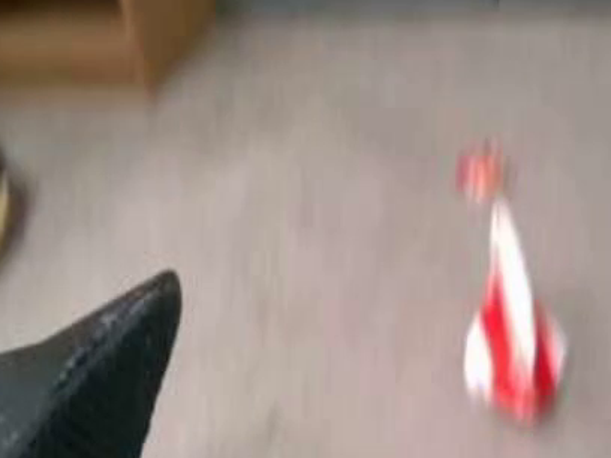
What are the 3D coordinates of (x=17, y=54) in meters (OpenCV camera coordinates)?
(-0.484, -0.222, 1.354)

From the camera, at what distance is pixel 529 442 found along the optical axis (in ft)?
2.015

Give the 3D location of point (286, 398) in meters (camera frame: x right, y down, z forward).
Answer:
(-0.016, 0.123, 0.706)

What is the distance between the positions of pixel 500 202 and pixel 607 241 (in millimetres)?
141

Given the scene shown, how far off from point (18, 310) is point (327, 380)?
1.269 feet

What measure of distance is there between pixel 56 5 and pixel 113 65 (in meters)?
0.232

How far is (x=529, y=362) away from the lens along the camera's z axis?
0.636 meters

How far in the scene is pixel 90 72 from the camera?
133.0cm

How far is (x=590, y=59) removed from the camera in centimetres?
115.3

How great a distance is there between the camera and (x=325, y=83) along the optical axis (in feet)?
3.939

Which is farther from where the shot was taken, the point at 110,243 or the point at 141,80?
the point at 141,80

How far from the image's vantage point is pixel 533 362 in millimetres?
639

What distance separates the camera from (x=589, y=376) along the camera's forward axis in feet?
2.149

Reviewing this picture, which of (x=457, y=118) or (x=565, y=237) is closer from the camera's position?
(x=565, y=237)

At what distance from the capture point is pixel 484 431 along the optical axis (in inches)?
24.90

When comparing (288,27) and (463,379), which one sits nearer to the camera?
(463,379)

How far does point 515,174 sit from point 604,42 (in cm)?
39.3

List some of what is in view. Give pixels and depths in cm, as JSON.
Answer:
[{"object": "red-and-white paper cup", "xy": [515, 331], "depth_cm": 65.9}]
